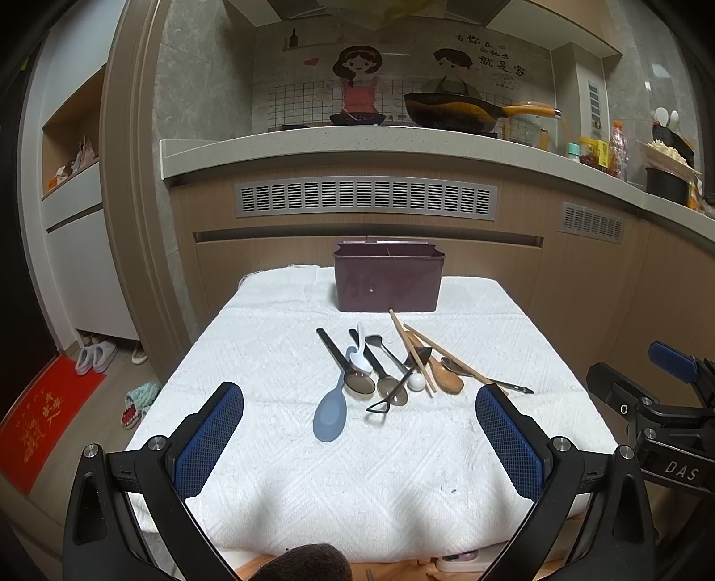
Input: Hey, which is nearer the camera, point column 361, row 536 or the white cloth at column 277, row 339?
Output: point column 361, row 536
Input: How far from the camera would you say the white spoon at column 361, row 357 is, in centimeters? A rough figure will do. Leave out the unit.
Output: 37
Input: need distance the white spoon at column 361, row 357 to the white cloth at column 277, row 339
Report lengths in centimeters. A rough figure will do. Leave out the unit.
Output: 14
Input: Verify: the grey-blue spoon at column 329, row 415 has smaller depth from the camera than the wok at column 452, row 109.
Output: yes
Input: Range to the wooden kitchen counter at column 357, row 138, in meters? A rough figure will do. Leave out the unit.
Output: 0.47
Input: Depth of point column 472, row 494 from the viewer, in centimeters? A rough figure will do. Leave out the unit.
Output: 19
